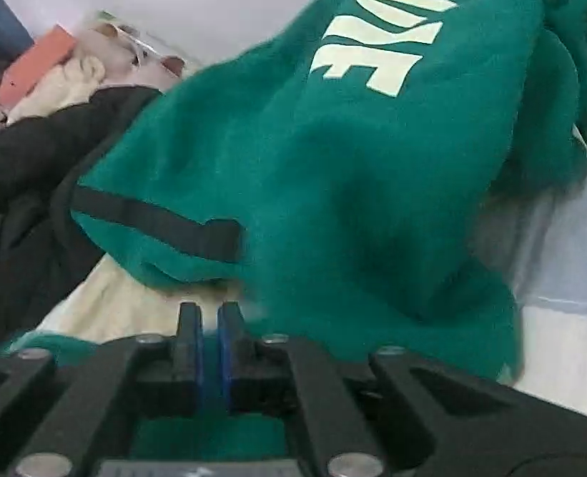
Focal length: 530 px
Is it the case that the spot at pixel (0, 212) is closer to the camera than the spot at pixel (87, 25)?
yes

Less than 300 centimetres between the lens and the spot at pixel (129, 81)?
yes

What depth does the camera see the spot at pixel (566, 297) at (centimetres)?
about 28.0 centimetres

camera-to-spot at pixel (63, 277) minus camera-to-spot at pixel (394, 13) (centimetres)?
about 17.7 centimetres

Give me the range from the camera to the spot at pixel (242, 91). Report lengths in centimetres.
about 60.1 centimetres

